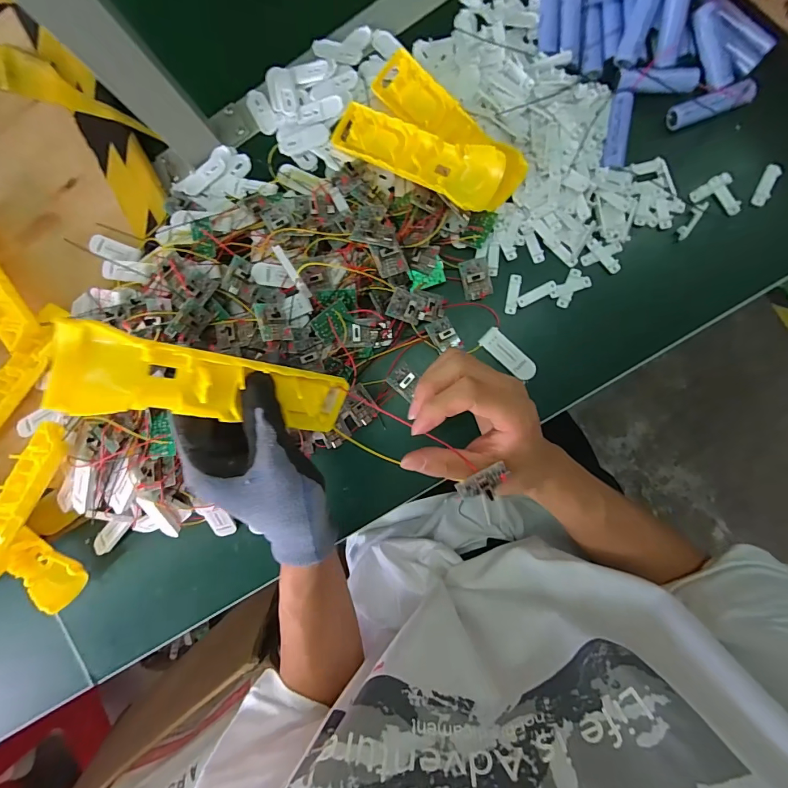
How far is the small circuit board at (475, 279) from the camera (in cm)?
38.2
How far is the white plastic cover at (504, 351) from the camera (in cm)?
37.8
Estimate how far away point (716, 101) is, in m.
0.346
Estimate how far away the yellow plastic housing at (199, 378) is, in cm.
24.9
